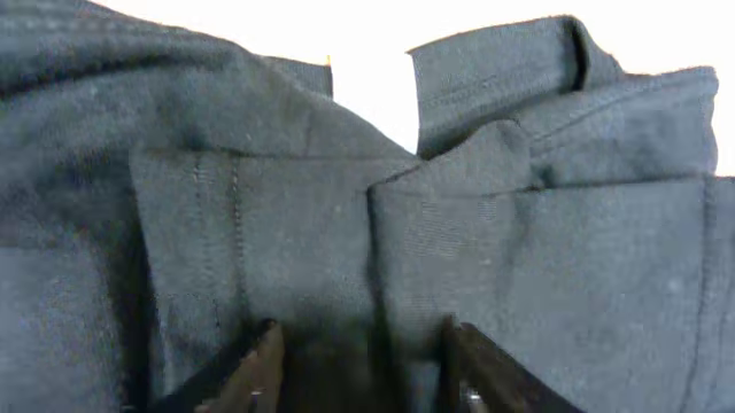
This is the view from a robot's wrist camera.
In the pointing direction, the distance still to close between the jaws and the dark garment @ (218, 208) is 0.2 in.
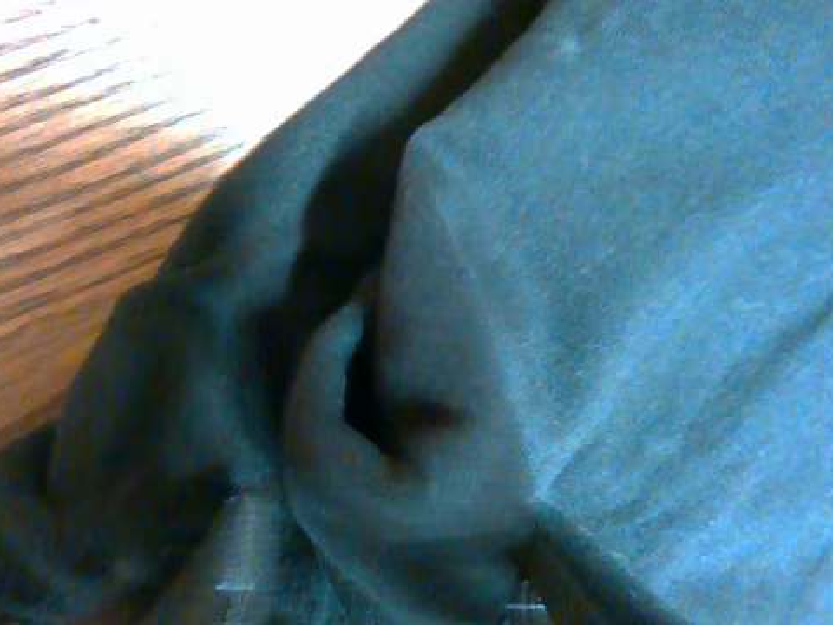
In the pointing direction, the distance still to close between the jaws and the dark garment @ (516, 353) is 1.7 in.
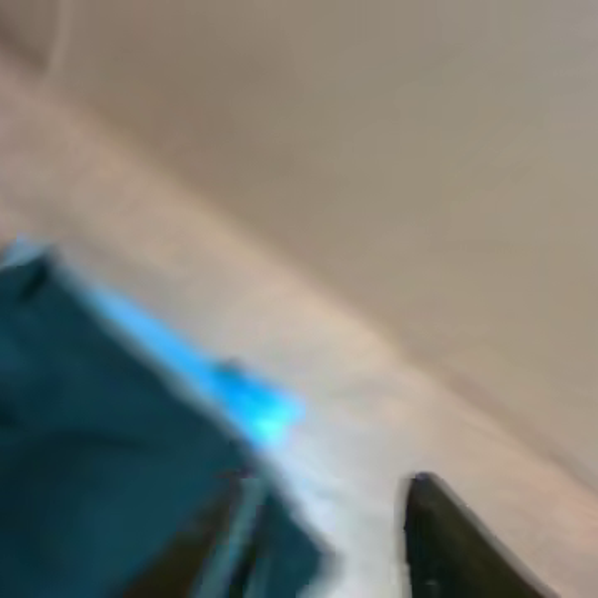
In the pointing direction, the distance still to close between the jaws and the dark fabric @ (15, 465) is 4.6 in.
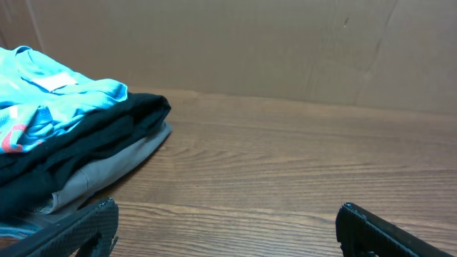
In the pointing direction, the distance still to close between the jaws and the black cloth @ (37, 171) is 3.9 in.
